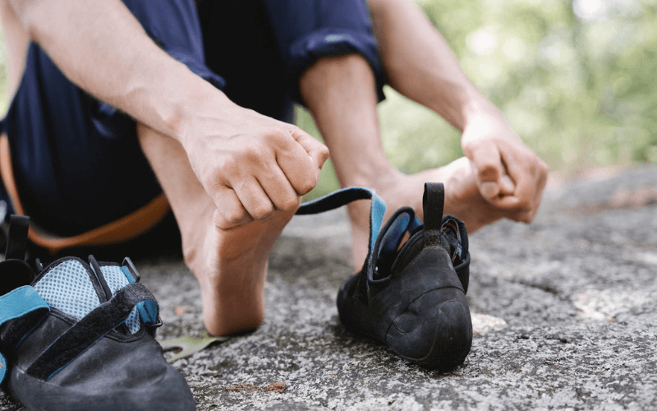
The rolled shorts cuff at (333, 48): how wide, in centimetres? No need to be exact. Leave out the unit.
13
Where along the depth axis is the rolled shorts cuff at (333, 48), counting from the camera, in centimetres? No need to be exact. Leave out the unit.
93
